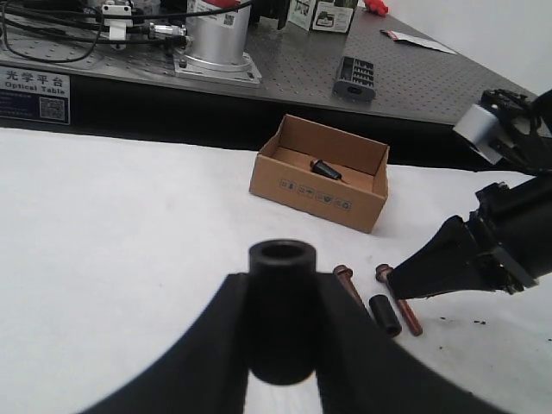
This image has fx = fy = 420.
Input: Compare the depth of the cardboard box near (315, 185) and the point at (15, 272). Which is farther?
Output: the cardboard box near (315, 185)
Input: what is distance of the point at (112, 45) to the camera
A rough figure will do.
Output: 65 centimetres
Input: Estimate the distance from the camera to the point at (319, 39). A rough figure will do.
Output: 103 centimetres
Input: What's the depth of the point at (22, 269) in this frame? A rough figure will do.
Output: 33 centimetres
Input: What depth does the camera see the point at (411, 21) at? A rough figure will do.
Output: 156 centimetres
